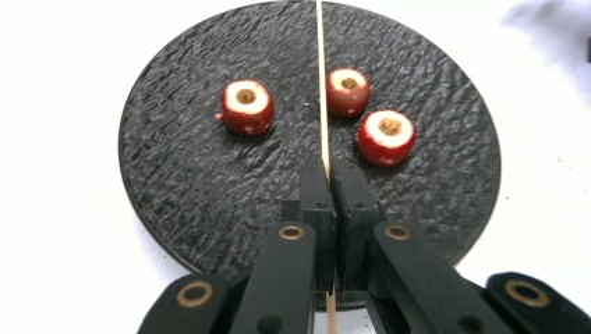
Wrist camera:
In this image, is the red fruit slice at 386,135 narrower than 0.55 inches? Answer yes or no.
no
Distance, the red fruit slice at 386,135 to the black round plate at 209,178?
approximately 3.7 inches
